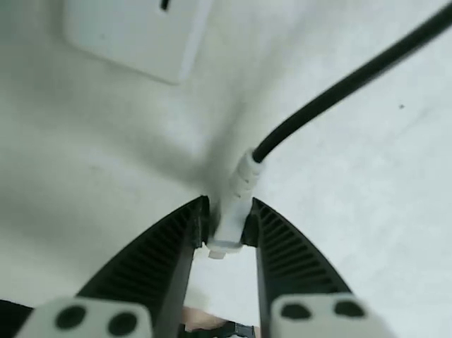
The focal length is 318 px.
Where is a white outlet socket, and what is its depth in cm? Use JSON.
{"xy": [135, 36], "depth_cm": 7.0}
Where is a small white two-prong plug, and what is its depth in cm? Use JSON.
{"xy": [237, 186], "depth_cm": 10.7}
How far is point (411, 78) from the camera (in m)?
0.093
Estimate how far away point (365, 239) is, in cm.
13.8
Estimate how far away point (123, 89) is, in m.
0.100
